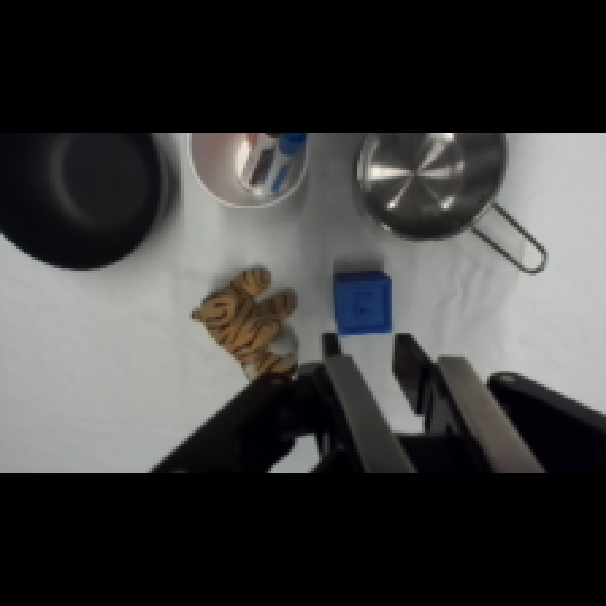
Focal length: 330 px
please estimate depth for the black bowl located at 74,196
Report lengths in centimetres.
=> Depth: 36.4 centimetres.
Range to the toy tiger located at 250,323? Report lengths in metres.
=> Approximately 0.335 metres.
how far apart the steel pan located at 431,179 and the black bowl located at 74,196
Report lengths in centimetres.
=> Close to 39.2 centimetres.
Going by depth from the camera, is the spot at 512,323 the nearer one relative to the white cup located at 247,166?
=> No
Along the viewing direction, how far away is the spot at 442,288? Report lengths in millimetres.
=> Its depth is about 381 millimetres.
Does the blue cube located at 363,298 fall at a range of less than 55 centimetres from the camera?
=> Yes
